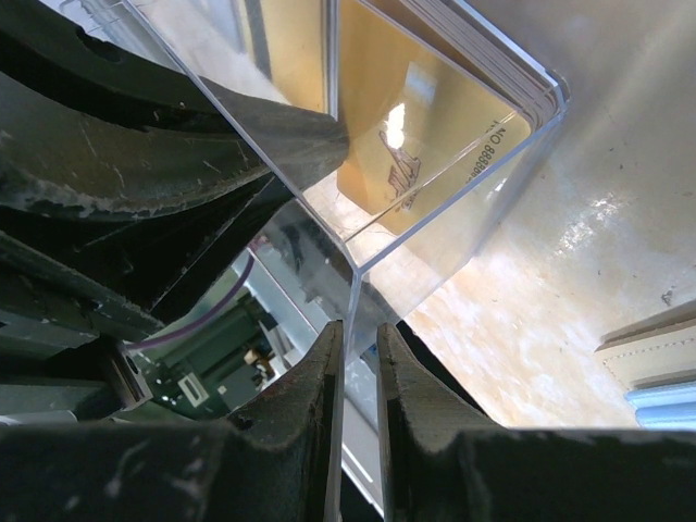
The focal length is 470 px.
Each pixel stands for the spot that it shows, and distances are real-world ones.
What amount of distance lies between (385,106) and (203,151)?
56 mm

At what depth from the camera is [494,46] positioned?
103 millimetres

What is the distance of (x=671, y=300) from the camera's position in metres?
0.109

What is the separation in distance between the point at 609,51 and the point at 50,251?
0.338 ft

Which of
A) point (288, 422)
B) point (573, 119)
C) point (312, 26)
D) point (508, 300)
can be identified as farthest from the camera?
point (508, 300)

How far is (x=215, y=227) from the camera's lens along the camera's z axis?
129 millimetres

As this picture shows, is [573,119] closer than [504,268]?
Yes

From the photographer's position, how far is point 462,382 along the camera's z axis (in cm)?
27.0

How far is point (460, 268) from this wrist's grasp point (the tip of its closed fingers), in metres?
0.055

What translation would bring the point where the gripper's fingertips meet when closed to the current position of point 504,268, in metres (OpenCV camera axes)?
(0.050, -0.019, 0.014)

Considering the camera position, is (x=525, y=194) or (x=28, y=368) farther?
(x=525, y=194)

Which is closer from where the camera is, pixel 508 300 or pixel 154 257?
pixel 154 257

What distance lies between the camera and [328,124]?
5.94 inches

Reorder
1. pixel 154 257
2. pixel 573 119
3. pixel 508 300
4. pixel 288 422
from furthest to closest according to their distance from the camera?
pixel 508 300 → pixel 154 257 → pixel 573 119 → pixel 288 422

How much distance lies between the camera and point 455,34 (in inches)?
4.20

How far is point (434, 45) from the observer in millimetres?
110

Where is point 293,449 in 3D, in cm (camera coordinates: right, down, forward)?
(-0.5, 1.9, 4.7)

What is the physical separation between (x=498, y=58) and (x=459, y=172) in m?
0.030

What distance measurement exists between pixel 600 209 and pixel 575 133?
0.020 metres

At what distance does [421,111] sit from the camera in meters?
0.123

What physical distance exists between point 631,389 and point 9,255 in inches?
6.08

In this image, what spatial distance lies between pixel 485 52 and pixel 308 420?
8.5 cm

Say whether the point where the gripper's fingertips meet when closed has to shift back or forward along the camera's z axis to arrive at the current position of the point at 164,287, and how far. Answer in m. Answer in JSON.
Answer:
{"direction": "back", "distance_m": 0.026}

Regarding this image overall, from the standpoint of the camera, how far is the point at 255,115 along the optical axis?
5.01 inches

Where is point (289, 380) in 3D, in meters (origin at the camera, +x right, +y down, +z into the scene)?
(-0.012, 0.024, 0.097)

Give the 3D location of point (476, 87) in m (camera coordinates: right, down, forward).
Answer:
(0.029, -0.039, 0.104)

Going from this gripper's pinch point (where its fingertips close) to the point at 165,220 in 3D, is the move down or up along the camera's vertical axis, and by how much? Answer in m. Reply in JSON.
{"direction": "up", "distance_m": 0.031}
